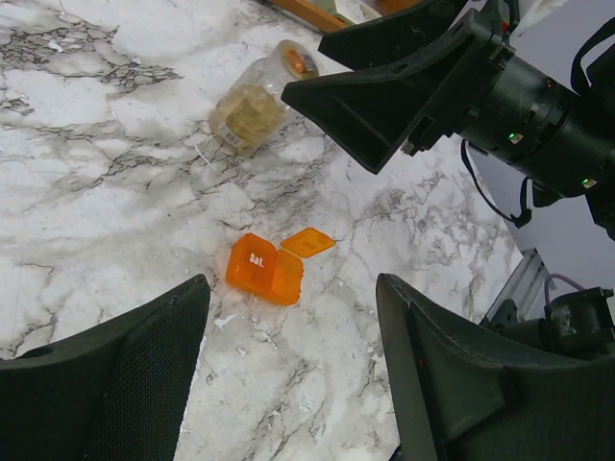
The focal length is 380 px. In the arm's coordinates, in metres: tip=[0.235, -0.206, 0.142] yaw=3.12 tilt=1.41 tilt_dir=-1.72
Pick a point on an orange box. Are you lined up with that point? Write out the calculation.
Orange box: at (263, 271)
Where the gripper would land if lowered vertically: (170, 341)
Error right in the image ≈ 0.052 m
Error up in the image ≈ 0.054 m
Image right, in the arm's axes = (cos(yaw), sin(yaw)) = (cos(3.12), sin(3.12)) = (-1.000, 0.022)
Image up, in the arm's axes = (-sin(yaw), cos(yaw)) = (-0.022, -1.000)
Move = error right · image right + error up · image up = 0.052 · (-1.000, 0.022) + 0.054 · (-0.022, -1.000) = (-0.053, -0.053) m
Target = tip + move = (0.235, -0.206) + (-0.053, -0.053) = (0.182, -0.259) m
Distance to move = √((-0.053)² + (-0.053)²) = 0.075 m
Lined up (within 0.02 m)? 0.075 ≥ 0.02, so no
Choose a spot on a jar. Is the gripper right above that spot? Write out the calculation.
Jar: at (251, 110)
Where the gripper would land if lowered vertically: (170, 341)
Error right in the image ≈ 0.015 m
Error up in the image ≈ 0.168 m
Image right, in the arm's axes = (cos(yaw), sin(yaw)) = (cos(3.12), sin(3.12)) = (-1.000, 0.022)
Image up, in the arm's axes = (-sin(yaw), cos(yaw)) = (-0.022, -1.000)
Move = error right · image right + error up · image up = 0.015 · (-1.000, 0.022) + 0.168 · (-0.022, -1.000) = (-0.019, -0.168) m
Target = tip + move = (0.235, -0.206) + (-0.019, -0.168) = (0.216, -0.374) m
Distance to move = √((-0.019)² + (-0.168)²) = 0.169 m
Lined up (within 0.02 m)? 0.169 ≥ 0.02, so no
